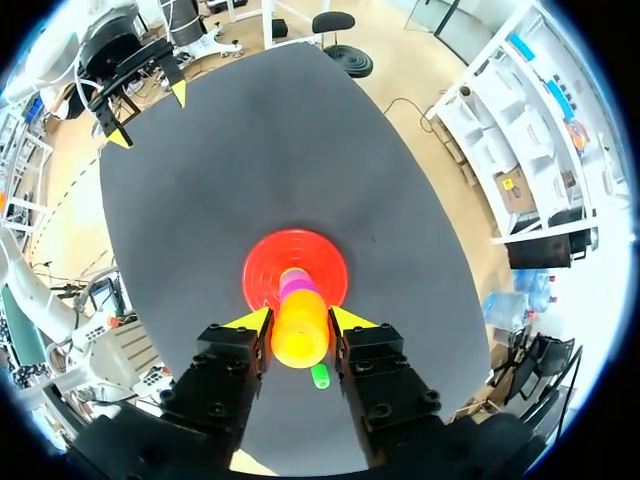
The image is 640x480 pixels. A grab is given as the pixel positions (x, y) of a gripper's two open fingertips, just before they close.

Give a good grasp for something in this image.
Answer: [[307, 377], [333, 371]]

